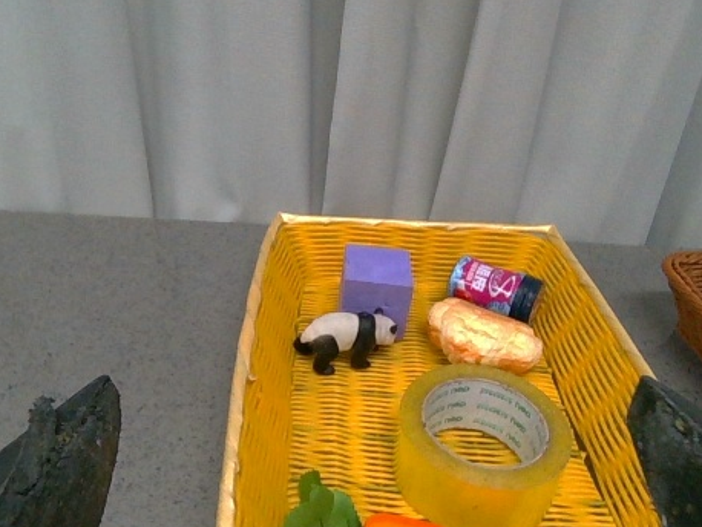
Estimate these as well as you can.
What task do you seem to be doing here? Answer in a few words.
Probably picking items from a basket
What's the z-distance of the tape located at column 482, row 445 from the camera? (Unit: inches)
18.1 inches
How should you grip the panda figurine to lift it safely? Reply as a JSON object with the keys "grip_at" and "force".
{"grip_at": "across the middle of the body, avoiding the legs and tail", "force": "gentle but firm"}
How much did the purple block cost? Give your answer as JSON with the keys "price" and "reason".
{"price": null, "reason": "I can't tell what it cost from the photo, as no price is shown."}
